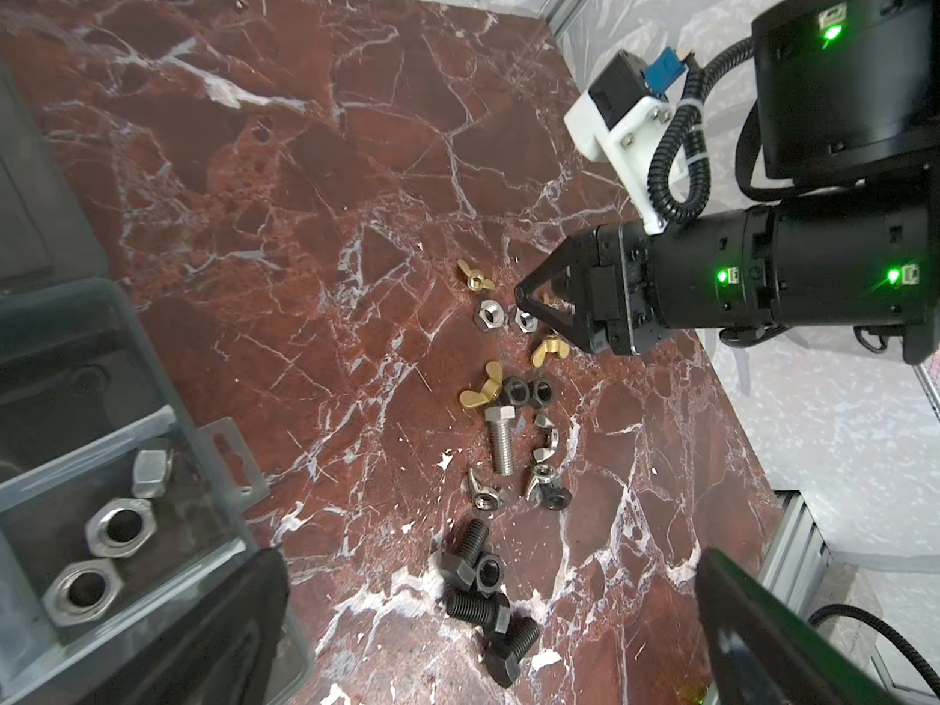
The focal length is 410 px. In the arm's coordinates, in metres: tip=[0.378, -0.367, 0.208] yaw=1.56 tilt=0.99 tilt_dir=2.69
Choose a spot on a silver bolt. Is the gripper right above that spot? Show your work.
Silver bolt: at (499, 415)
Going straight down, the gripper lands at: (316, 544)
Error right in the picture ≈ 0.116 m
Error up in the picture ≈ 0.081 m
Picture right, in the arm's axes = (cos(yaw), sin(yaw)) = (cos(1.56), sin(1.56)) = (0.011, 1.000)
Picture up, in the arm's axes = (-sin(yaw), cos(yaw)) = (-1.000, 0.011)
Move = error right · picture right + error up · picture up = 0.116 · (0.011, 1.000) + 0.081 · (-1.000, 0.011) = (-0.080, 0.117) m
New position = tip + move = (0.378, -0.367) + (-0.080, 0.117) = (0.298, -0.250) m
Length of the move = √((-0.080)² + 0.117²) = 0.142 m
Lined up (within 0.02 m)? 0.142 ≥ 0.02, so no
